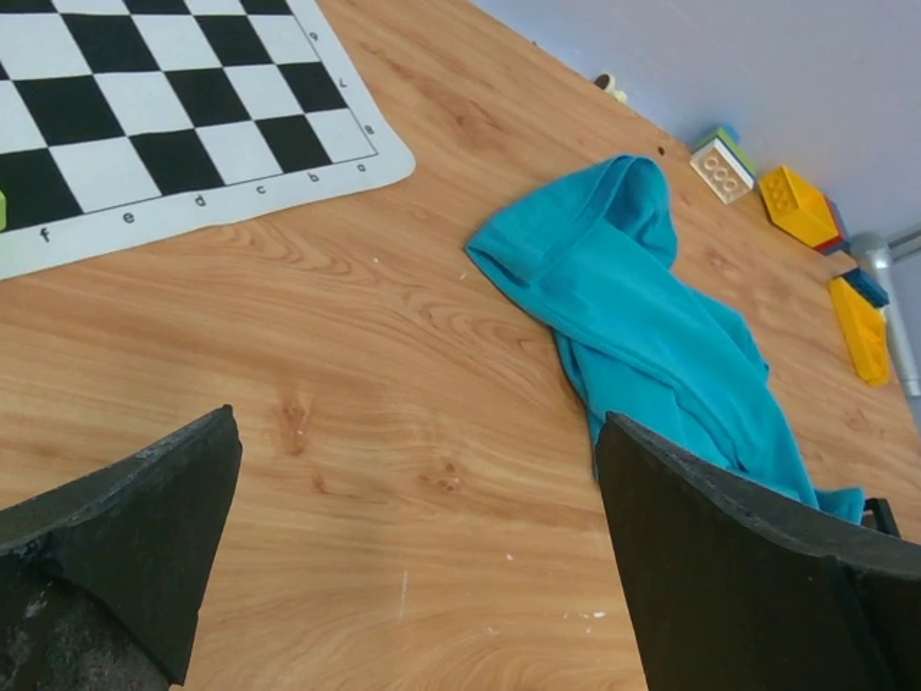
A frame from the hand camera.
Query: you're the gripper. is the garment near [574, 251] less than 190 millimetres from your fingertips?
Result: nope
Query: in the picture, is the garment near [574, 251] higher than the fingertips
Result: yep
